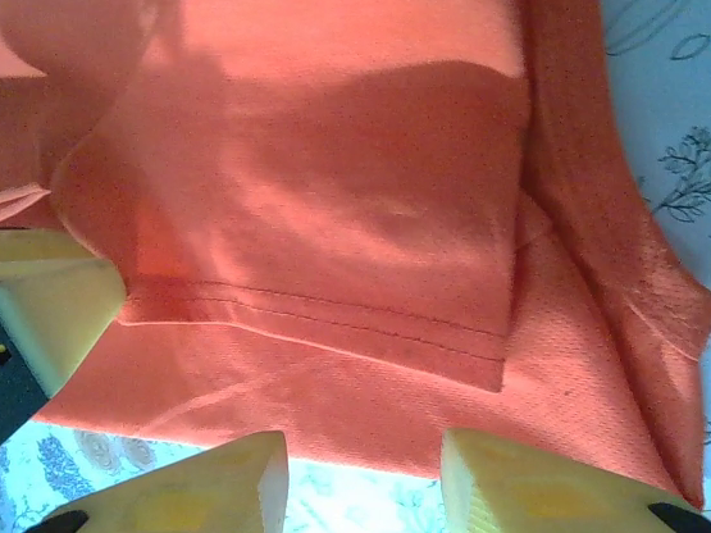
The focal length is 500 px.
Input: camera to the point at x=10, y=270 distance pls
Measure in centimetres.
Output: 13.7 centimetres
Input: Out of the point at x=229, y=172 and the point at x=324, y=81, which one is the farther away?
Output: the point at x=229, y=172
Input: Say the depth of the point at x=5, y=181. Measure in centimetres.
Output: 20.6 centimetres
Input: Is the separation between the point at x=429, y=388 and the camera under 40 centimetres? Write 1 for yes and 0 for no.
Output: 1
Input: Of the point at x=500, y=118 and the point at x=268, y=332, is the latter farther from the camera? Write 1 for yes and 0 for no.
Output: 1
